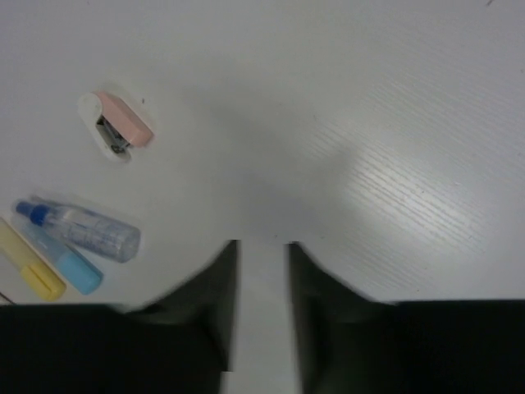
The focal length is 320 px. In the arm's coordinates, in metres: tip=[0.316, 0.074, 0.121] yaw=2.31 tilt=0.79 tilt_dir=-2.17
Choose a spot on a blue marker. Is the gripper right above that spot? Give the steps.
Blue marker: pixel (70, 263)
Going straight down, the gripper lands at: (299, 211)
Error right in the picture ≈ -0.230 m
Error up in the picture ≈ -0.056 m
Picture right, in the arm's axes = (cos(yaw), sin(yaw)) = (cos(2.31), sin(2.31)) = (-0.674, 0.739)
Picture up, in the arm's axes = (-sin(yaw), cos(yaw)) = (-0.739, -0.674)
Move = error right × picture right + error up × picture up = -0.230 × (-0.674, 0.739) + (-0.056) × (-0.739, -0.674) = (0.196, -0.132) m
Goal = tip + move = (0.316, 0.074) + (0.196, -0.132) = (0.512, -0.058) m
Length of the move = √(0.196² + (-0.132)²) = 0.236 m
Lined up (within 0.02 m)? 0.236 ≥ 0.02, so no
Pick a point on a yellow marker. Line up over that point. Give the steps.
Yellow marker: pixel (35, 272)
Going straight down, the gripper lands at: (299, 211)
Error right in the picture ≈ -0.276 m
Error up in the picture ≈ -0.069 m
Picture right, in the arm's axes = (cos(yaw), sin(yaw)) = (cos(2.31), sin(2.31)) = (-0.674, 0.739)
Picture up, in the arm's axes = (-sin(yaw), cos(yaw)) = (-0.739, -0.674)
Move = error right × picture right + error up × picture up = -0.276 × (-0.674, 0.739) + (-0.069) × (-0.739, -0.674) = (0.237, -0.157) m
Goal = tip + move = (0.316, 0.074) + (0.237, -0.157) = (0.553, -0.083) m
Length of the move = √(0.237² + (-0.157)²) = 0.284 m
Lined up before moving (within 0.02 m)? 0.284 ≥ 0.02, so no
